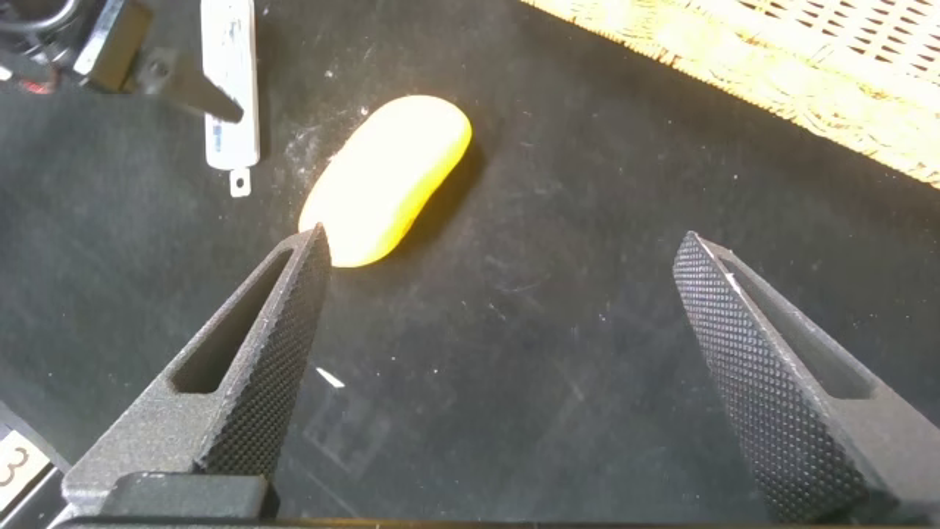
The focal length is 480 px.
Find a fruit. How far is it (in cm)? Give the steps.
Location: (391, 175)
Edges: (343, 147), (423, 207)
Apparent span = sqrt((423 - 343)^2 + (207 - 147)^2) = 100 px
Physical span: about 6.0 cm
Depth = focal length * physical span / apparent span = 480 * 6.0 / 100 = 28.8 cm
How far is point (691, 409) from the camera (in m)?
0.260
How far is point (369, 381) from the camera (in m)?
0.312
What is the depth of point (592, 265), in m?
0.276
